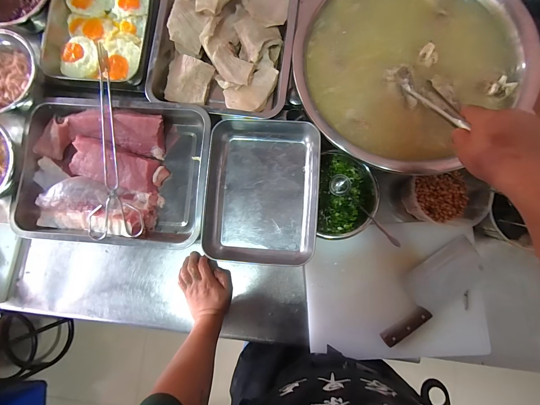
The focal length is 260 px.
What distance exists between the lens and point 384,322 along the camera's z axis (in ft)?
1.89

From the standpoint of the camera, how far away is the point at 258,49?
477mm

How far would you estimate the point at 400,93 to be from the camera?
1.555ft

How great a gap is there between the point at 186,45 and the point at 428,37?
0.47m

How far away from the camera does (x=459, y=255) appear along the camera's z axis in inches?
23.44

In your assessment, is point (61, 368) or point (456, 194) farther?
point (61, 368)

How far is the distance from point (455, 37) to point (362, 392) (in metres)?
0.62

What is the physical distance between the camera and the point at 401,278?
58.8 cm

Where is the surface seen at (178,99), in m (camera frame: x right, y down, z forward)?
(-0.178, -0.200, 0.502)

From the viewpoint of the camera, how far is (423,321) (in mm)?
556

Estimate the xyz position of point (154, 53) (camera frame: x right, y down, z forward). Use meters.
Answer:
(-0.215, -0.278, 0.483)

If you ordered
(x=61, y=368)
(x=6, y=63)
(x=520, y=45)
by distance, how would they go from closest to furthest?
(x=520, y=45) < (x=6, y=63) < (x=61, y=368)

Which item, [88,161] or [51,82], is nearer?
[88,161]

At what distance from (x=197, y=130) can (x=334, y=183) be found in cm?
31.5

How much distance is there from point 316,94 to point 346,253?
358mm

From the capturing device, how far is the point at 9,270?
0.64m

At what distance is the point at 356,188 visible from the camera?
580 mm

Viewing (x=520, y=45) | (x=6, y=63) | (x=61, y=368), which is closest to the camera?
(x=520, y=45)

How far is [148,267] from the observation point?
62.9 cm

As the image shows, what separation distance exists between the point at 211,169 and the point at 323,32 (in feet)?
1.09

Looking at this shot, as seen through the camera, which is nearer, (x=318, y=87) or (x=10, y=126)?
(x=318, y=87)

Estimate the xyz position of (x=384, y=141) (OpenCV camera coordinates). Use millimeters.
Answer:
(207, -111, 468)

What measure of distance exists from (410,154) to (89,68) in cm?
63.5
